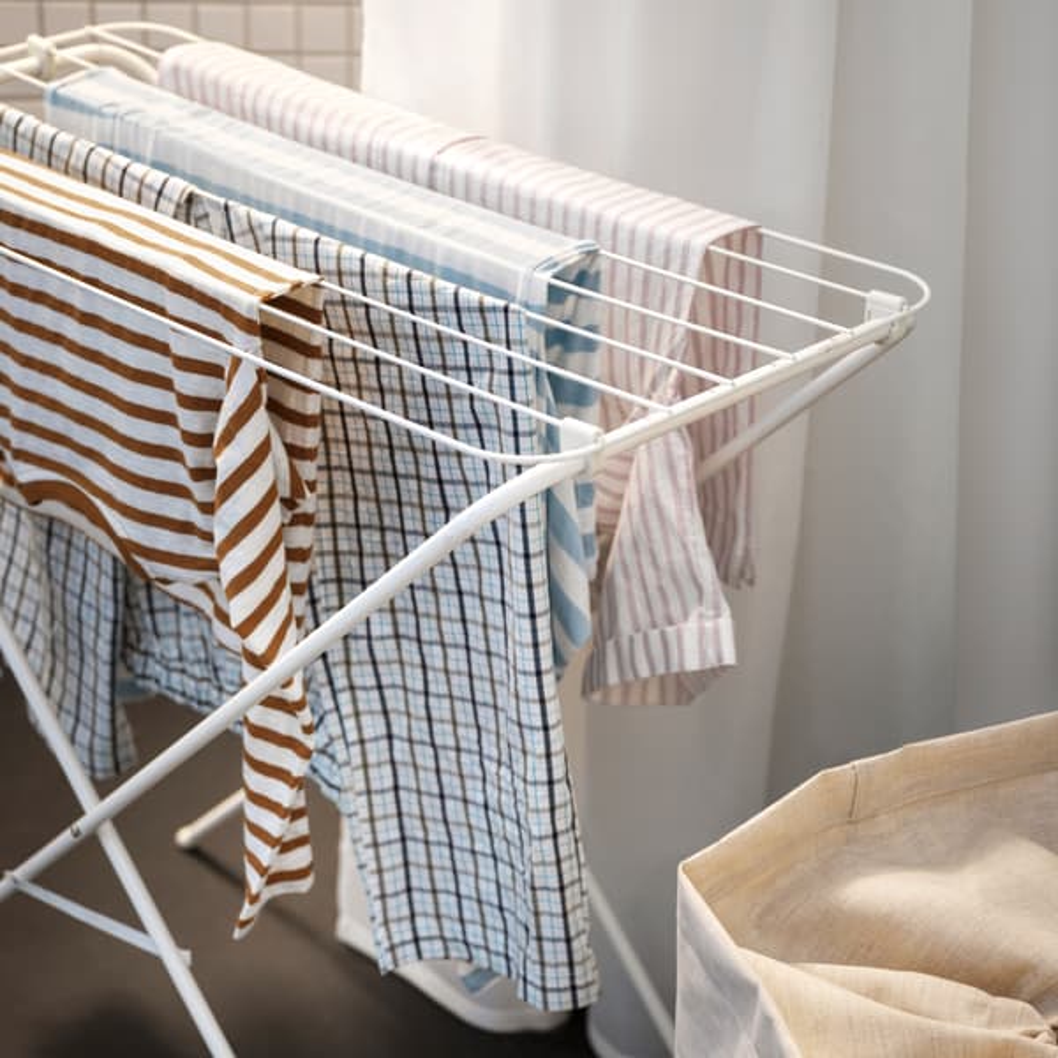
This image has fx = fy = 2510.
- Can you see whether the white metal wire bar at pixel 496,348 or the surface at 1034,268 is farther from the camera?
- the surface at 1034,268
- Is the surface at 896,395 nearer than 3.2 meters to the camera or not?
- no
- Please tell me the depth of the surface at 305,468 as seen from the camera. (in metres)
- 3.21 meters
- What's the distance between the surface at 305,468 and the white metal wire bar at pixel 496,348 (metres)?
- 0.32 meters
- the depth at the surface at 797,6 (metres)?
- 3.69 meters
